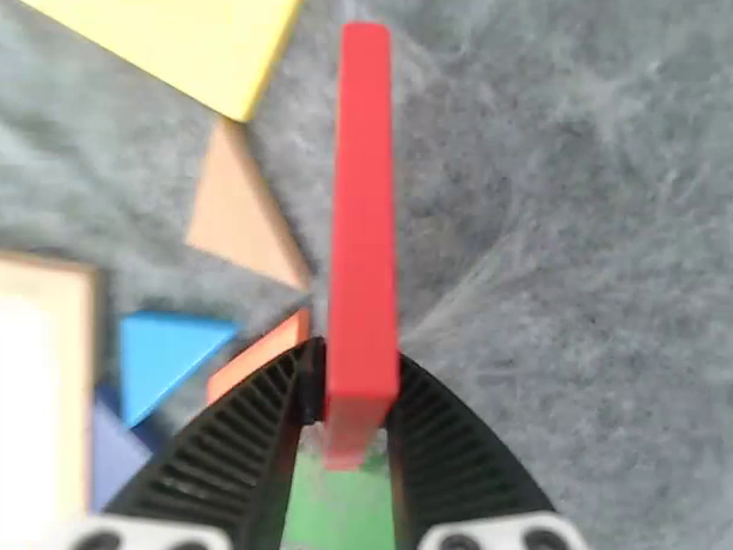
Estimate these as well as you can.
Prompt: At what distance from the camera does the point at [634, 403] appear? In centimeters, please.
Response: Somewhere near 16.0 cm.

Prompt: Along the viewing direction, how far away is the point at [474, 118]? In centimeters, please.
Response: About 13.7 cm from the camera.

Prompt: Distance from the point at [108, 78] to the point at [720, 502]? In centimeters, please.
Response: Estimated: 21.8 cm.

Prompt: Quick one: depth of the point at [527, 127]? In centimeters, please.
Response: 13.7 cm.

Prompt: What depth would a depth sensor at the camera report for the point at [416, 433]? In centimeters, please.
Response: Somewhere near 9.6 cm.

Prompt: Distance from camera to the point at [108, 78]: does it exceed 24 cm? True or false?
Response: false

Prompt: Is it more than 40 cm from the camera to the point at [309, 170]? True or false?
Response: false

